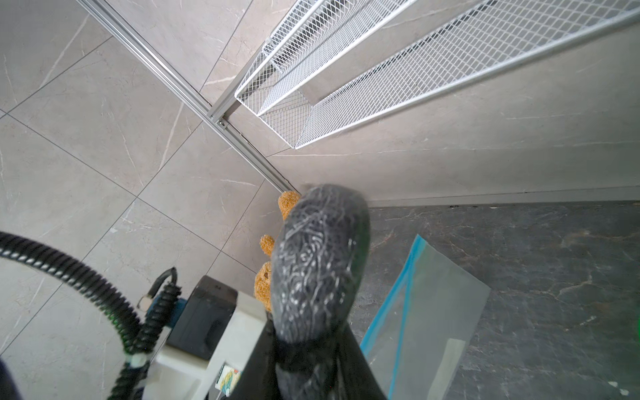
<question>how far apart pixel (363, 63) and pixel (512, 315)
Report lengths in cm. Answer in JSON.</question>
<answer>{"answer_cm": 40}</answer>
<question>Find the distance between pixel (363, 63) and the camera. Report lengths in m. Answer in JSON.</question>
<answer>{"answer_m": 0.35}</answer>
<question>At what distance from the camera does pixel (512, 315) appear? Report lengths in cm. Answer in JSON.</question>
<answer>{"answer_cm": 30}</answer>
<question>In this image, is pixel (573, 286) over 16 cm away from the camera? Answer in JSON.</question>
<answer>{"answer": true}</answer>
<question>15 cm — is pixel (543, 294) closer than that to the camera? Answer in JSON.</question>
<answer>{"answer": false}</answer>
